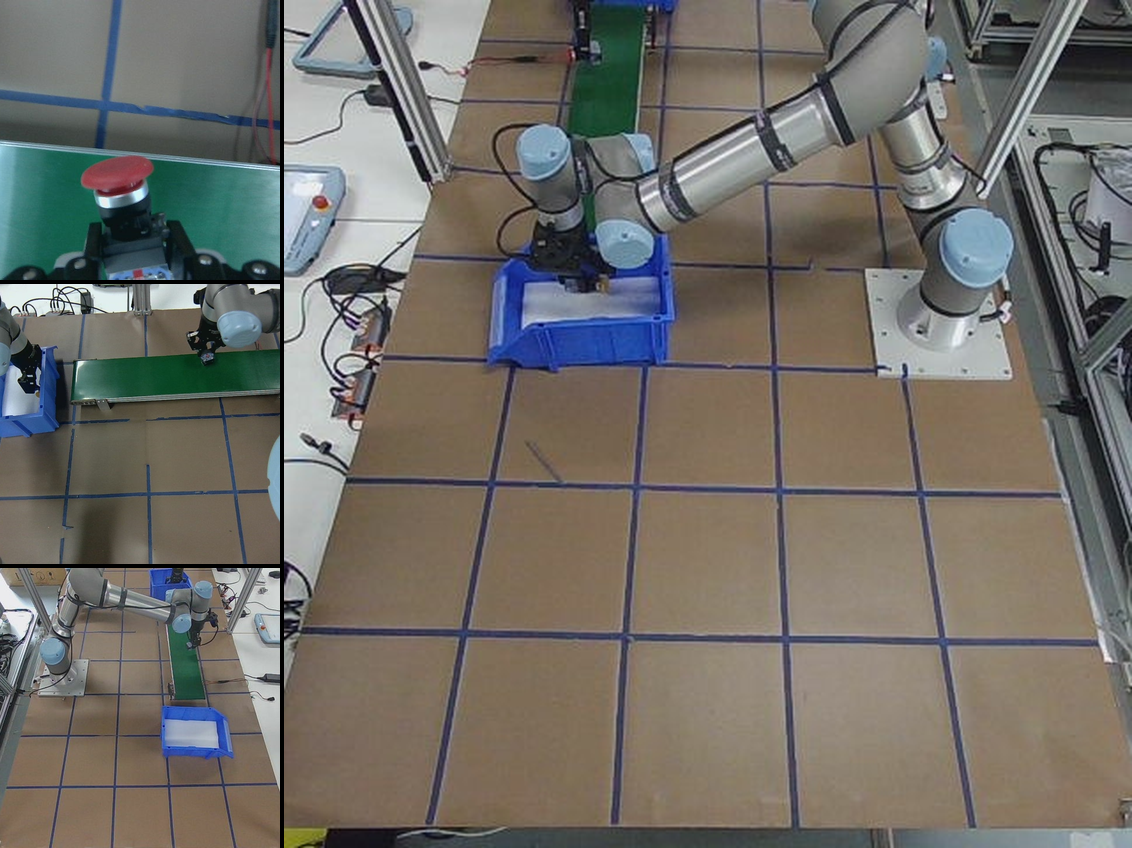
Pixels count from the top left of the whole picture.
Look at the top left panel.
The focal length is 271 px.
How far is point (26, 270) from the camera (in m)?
0.105
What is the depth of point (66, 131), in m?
0.288
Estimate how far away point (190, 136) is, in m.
0.292
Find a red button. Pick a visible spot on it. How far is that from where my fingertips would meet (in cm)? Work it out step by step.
Where the fingertips would meet: at (133, 237), depth ≈ 16.0 cm
Red button: at (117, 177), depth ≈ 13.8 cm
Forward = object depth − fingertip depth = 13.8 − 16.0 = -2.2 cm
Right of the fingertips ≈ -1.0 cm
Down from the fingertips ≈ -3.8 cm
Total distance = √(forward² + right² + down²) = √((-2.2)² + (-1.0)² + (-3.8)²) = 4.5 cm
